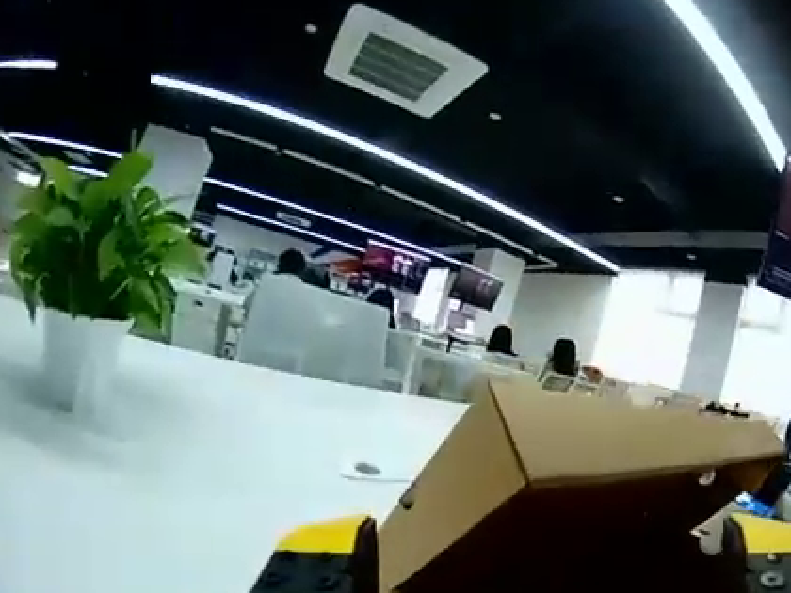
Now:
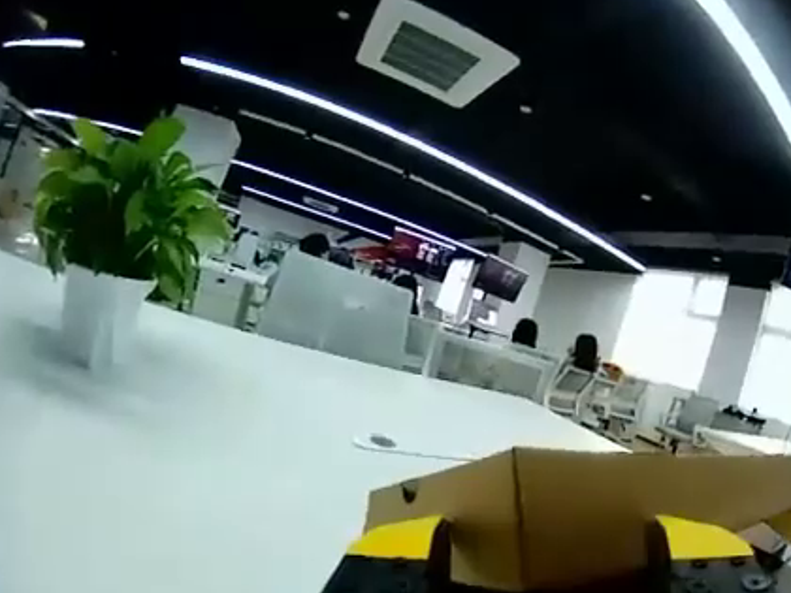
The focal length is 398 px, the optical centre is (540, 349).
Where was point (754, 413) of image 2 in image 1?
[736, 407]
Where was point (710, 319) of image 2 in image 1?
[688, 316]
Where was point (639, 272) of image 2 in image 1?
[614, 272]
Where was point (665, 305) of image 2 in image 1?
[642, 305]
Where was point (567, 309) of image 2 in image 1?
[544, 314]
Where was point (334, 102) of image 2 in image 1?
[303, 116]
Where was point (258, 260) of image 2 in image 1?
[235, 279]
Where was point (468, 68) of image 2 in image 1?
[436, 77]
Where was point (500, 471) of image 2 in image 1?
moved
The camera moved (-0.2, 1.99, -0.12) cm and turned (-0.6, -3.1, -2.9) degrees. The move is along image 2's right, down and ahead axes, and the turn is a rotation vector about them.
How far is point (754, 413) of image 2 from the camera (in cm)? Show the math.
Match in image 1: (736, 407)
Lens distortion: too large to triangulate
Estimated depth ≈ 426.4 cm
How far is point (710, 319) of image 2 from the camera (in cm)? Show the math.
Match in image 1: (688, 316)
Lens distortion: too large to triangulate
Estimated depth ≈ 500.9 cm
